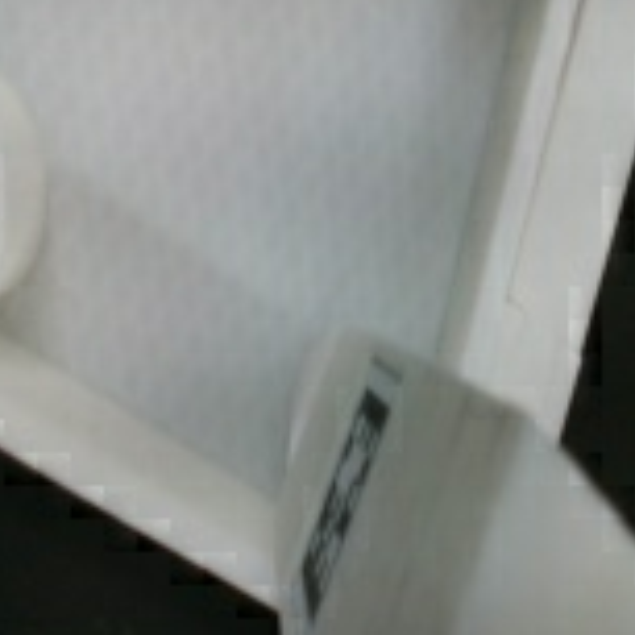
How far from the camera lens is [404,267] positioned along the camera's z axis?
0.599ft

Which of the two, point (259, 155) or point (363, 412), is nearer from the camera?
point (363, 412)

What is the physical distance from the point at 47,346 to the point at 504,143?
0.124 metres

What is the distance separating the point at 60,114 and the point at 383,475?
5.00 inches

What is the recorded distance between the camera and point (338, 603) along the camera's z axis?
0.278 ft

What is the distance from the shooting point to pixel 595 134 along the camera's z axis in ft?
0.502

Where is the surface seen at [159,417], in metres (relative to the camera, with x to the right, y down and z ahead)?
(-0.043, 0.016, 0.185)

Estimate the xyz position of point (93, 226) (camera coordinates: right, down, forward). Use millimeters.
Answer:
(-59, -14, 181)

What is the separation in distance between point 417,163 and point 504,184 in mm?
30

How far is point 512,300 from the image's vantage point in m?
0.157

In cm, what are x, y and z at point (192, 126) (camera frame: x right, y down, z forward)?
(-3.3, -2.8, 17.9)

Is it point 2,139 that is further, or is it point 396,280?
point 396,280

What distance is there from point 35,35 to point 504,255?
123 mm

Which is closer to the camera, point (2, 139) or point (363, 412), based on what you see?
point (363, 412)

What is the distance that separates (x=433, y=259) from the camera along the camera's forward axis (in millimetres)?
182

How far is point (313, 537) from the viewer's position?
11.3 centimetres

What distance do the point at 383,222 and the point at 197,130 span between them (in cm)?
5.2

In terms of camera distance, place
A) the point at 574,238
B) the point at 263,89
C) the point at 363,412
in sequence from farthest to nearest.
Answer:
the point at 263,89
the point at 574,238
the point at 363,412

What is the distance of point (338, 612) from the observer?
0.273ft

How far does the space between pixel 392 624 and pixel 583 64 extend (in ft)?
0.381

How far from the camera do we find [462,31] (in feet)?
0.581

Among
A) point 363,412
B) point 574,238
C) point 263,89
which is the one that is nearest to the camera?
point 363,412

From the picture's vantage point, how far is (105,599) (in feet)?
0.624
